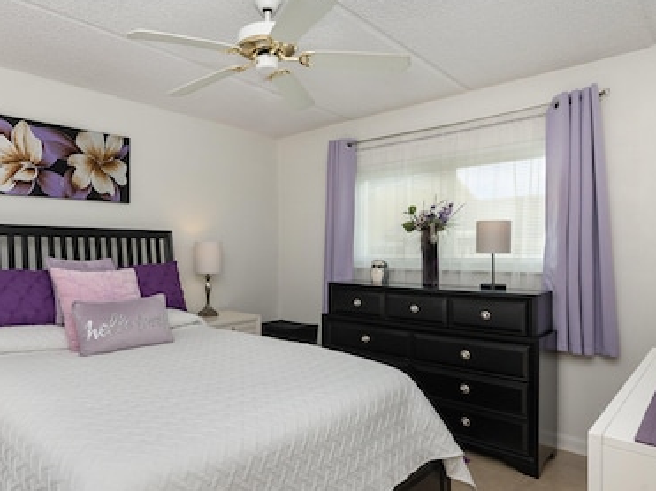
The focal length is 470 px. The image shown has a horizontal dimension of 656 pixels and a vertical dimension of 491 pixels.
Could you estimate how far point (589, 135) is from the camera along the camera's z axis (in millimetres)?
3167

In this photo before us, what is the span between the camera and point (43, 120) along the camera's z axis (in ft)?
9.40

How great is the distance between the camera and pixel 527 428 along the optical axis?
2887 mm

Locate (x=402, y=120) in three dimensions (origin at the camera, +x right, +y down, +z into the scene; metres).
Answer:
(0.55, -1.00, 4.00)

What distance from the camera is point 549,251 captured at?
333 cm

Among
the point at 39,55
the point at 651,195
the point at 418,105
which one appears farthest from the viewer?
the point at 418,105

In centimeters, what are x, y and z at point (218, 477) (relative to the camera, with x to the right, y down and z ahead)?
(-29, 60, 114)

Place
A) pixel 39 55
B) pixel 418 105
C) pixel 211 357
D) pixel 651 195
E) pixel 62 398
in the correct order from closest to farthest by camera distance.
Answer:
1. pixel 62 398
2. pixel 211 357
3. pixel 39 55
4. pixel 651 195
5. pixel 418 105

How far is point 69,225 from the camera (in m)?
3.02

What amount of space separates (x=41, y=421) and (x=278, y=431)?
0.71m

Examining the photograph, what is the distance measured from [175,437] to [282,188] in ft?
12.3

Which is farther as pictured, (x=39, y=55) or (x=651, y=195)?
(x=651, y=195)

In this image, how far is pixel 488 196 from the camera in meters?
3.61

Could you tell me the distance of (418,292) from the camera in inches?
130

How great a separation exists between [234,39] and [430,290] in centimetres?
199

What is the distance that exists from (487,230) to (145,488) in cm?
269

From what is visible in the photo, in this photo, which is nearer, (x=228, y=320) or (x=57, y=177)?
(x=57, y=177)

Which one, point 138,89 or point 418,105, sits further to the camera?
point 418,105

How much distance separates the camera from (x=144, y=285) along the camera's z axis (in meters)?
3.00

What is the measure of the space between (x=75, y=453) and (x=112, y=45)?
7.44ft

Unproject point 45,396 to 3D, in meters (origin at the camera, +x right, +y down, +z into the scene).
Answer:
(-0.98, 0.52, 1.43)

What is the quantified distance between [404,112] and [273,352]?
2.50m

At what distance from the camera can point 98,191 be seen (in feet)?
10.4
